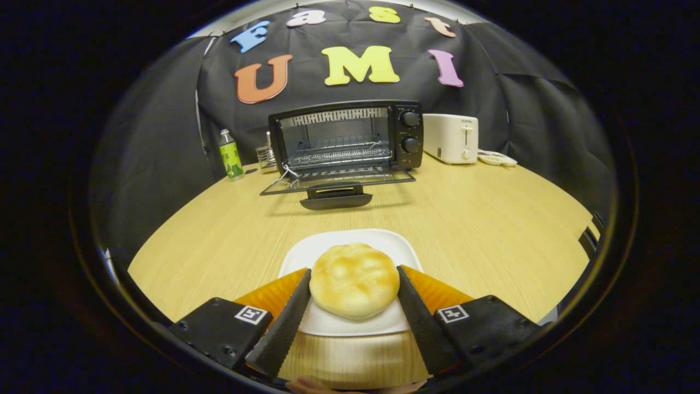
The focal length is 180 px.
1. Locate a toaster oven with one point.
x=345, y=137
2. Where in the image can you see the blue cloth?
No blue cloth in view, so I can't say.
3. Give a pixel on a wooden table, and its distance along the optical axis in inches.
x=492, y=219, 8.4 inches
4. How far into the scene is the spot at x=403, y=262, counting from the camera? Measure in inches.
6.7 inches
